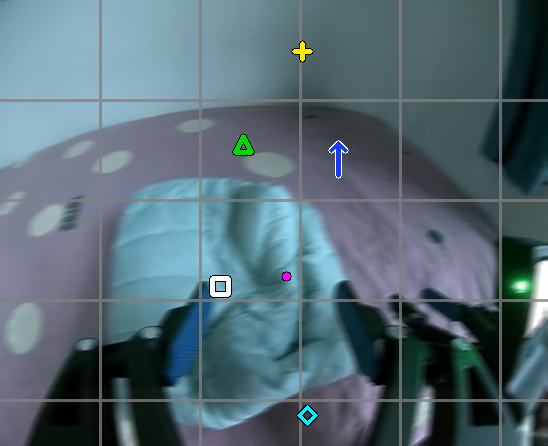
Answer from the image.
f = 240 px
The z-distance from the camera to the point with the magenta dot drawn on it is 0.20m.
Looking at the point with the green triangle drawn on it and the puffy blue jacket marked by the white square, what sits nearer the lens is the puffy blue jacket marked by the white square.
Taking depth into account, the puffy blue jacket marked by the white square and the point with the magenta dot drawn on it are 0.06m apart.
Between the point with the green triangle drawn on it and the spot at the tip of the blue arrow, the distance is 0.28m.
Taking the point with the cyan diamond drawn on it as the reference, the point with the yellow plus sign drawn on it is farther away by 0.50m.
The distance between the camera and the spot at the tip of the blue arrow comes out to 0.64m.
